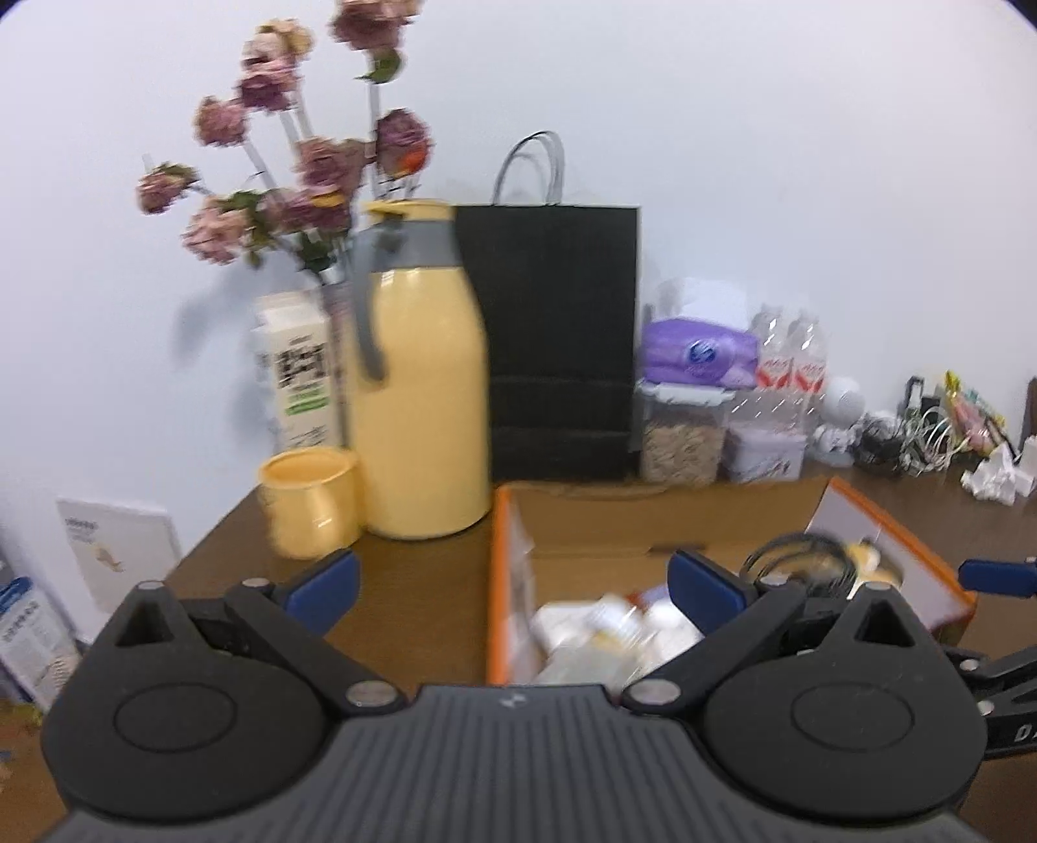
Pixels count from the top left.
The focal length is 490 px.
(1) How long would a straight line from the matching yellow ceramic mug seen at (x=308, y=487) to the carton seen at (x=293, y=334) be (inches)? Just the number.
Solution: 7
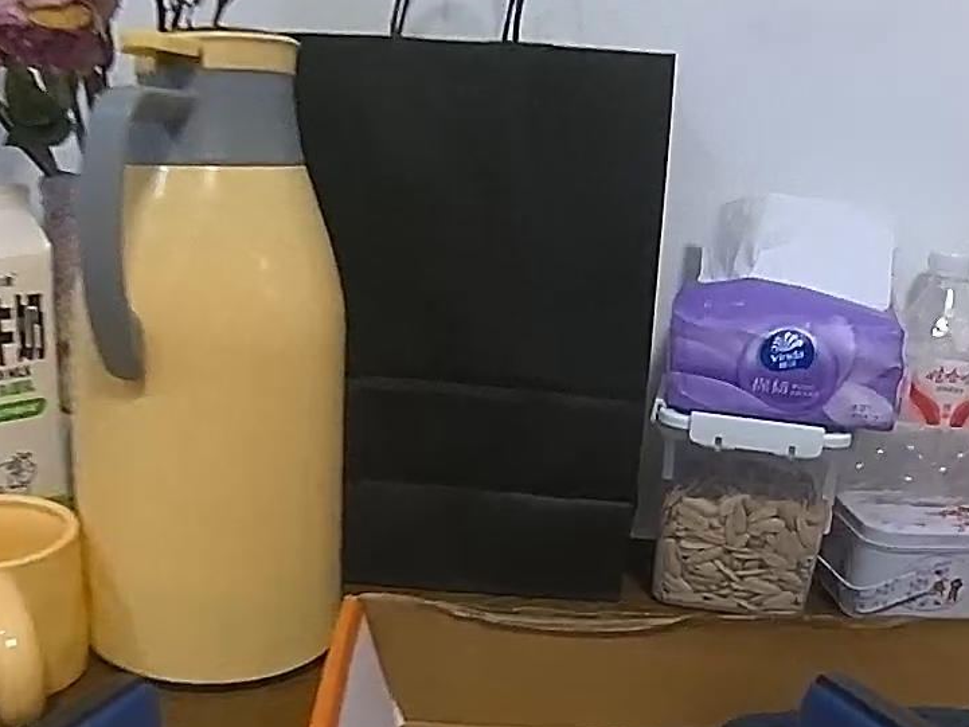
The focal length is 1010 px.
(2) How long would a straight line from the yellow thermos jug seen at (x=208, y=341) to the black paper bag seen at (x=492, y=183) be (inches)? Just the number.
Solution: 8
